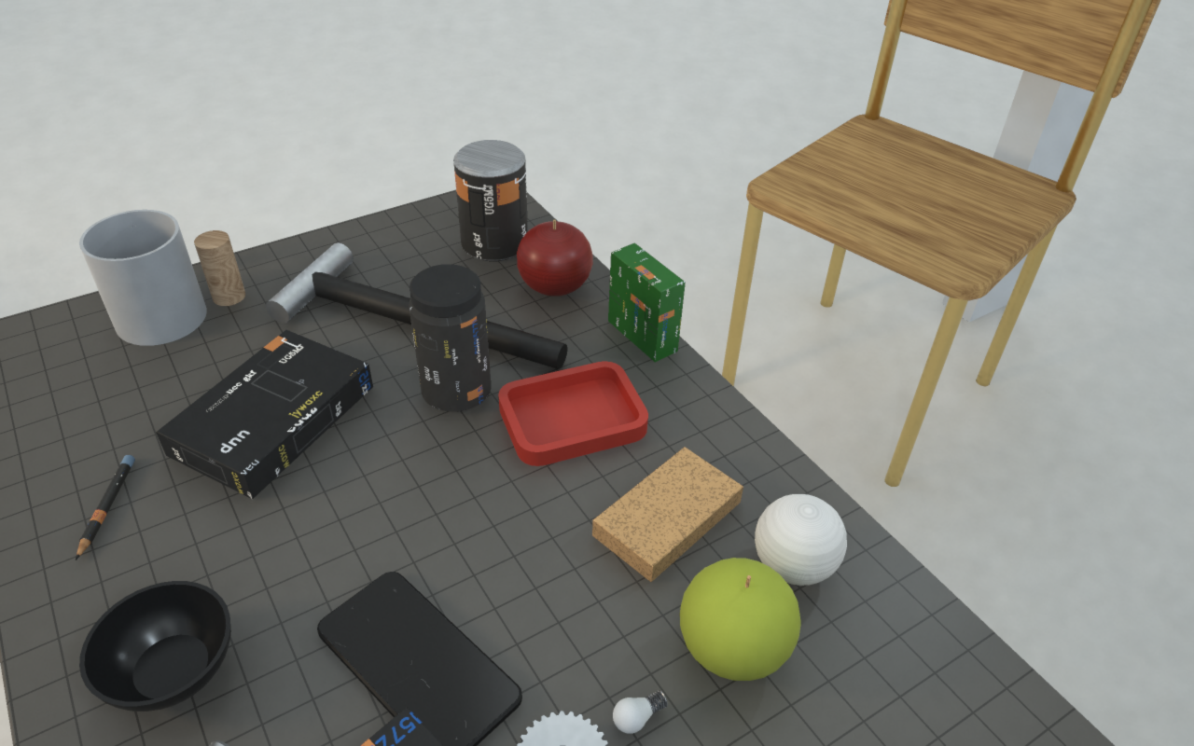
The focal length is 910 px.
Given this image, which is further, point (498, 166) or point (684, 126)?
point (684, 126)

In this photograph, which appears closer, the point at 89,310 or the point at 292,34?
the point at 89,310

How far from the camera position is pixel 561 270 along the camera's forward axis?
89.5 centimetres

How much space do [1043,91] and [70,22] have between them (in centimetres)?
314.2

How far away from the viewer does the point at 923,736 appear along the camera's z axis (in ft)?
1.961

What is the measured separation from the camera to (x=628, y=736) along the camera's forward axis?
0.593m

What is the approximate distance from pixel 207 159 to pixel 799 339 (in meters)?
1.681

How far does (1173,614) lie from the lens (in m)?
1.484

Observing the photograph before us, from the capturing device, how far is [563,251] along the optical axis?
2.930 feet

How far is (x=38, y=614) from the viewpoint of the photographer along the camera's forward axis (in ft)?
2.129

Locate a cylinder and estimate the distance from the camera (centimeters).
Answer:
[220, 268], 88.7 centimeters

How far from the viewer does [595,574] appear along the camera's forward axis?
68.6 centimetres

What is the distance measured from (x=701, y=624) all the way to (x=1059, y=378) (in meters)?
1.607

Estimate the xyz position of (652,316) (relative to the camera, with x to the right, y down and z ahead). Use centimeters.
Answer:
(5.1, -5.2, 83.9)

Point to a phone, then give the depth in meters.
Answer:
(420,661), 0.620 meters

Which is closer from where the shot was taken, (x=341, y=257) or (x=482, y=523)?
(x=482, y=523)

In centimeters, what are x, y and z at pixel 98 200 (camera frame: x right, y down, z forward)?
(-128.2, -44.5, 233.4)

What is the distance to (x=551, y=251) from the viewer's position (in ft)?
2.925

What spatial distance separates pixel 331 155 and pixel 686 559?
2143 millimetres
